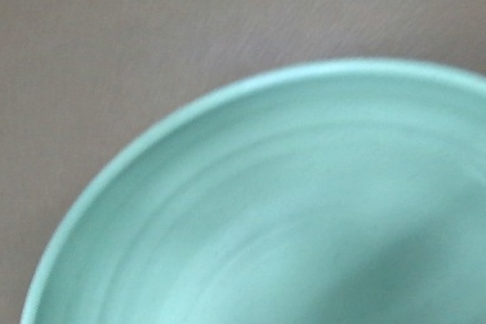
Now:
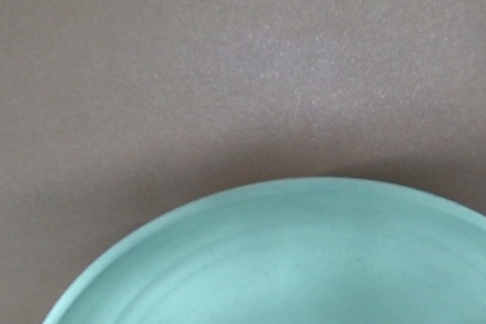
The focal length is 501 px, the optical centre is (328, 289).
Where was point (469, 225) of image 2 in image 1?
[430, 85]
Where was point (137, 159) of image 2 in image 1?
[71, 133]
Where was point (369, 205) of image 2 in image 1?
[318, 100]
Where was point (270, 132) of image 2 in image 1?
[196, 62]
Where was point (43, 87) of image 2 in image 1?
out of view
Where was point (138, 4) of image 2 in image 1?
out of view
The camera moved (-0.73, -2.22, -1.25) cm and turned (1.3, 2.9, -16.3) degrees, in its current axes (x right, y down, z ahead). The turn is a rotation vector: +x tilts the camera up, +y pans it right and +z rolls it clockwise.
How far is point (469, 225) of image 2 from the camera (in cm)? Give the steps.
In image 1: (430, 85)
Lens distortion: small
Without the rotation = (430, 85) rotated by (-1.3, -2.9, 16.3) degrees = (454, 133)
Parallax in y = 133 − 225 = -92 px
Pixels from centre = 133 − 289 = -156 px
Depth = (focal length × move down − pixels from centre × move ahead) ÷ parallax = (501 × (-2.22) − (-156) × (-1.25)) ÷ (-92) = (-1112.22 − 195) ÷ (-92) = -1307.22 ÷ (-92) = 14.2 cm
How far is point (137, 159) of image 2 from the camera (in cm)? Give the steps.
In image 1: (71, 133)
Lens distortion: small
Without the rotation = (71, 133) rotated by (-1.3, -2.9, 16.3) degrees = (95, 71)
Parallax in y = 71 − 159 = -88 px
Pixels from centre = 71 − 289 = -218 px
Depth = (focal length × move down − pixels from centre × move ahead) ÷ parallax = (501 × (-2.22) − (-218) × (-1.25)) ÷ (-88) = (-1112.22 − 272.5) ÷ (-88) = -1384.72 ÷ (-88) = 15.7 cm
